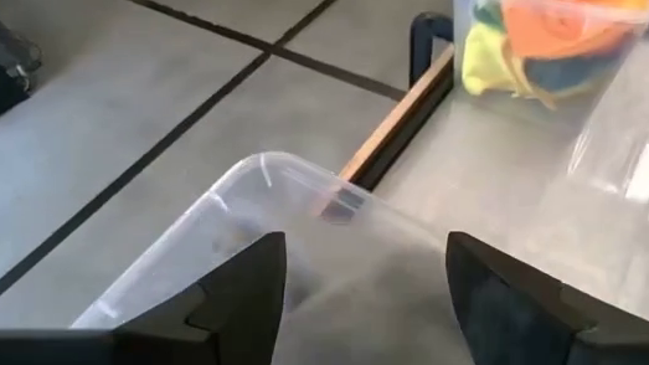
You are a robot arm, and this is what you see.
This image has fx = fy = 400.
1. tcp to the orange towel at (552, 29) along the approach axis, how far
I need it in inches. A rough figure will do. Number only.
12
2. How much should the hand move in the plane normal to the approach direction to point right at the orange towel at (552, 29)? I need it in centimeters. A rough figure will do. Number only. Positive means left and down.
-19, -6
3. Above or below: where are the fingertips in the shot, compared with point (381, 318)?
above
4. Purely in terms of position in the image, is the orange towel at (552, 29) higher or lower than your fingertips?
higher
